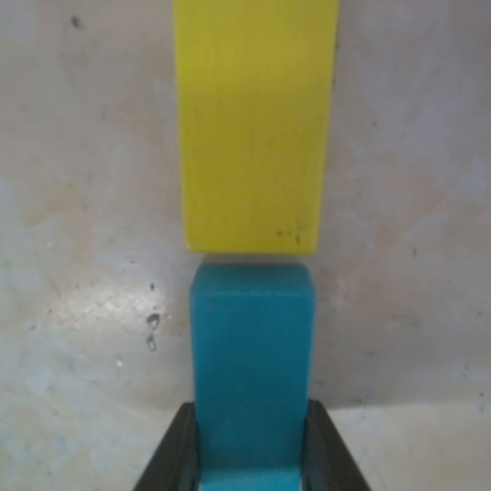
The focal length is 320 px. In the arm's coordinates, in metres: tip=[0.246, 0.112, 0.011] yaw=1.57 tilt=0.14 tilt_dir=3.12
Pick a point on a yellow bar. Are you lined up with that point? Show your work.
Yellow bar: pixel (253, 99)
Spot straight below the gripper: (256, 409)
Gap right in the image: about -0.001 m
Gap up in the image: about 0.081 m
Image right, in the arm's axes = (cos(yaw), sin(yaw)) = (cos(1.57), sin(1.57)) = (0.001, 1.000)
Image up, in the arm's axes = (-sin(yaw), cos(yaw)) = (-1.000, 0.001)
Move = gap right * image right + gap up * image up = -0.001 * (0.001, 1.000) + 0.081 * (-1.000, 0.001) = (-0.081, -0.001) m
New position = tip + move = (0.246, 0.112) + (-0.081, -0.001) = (0.165, 0.111) m
Length of the move = sqrt((-0.081)^2 + (-0.001)^2) = 0.081 m
Lined up (within 0.02 m)? 0.081 >= 0.02, so no
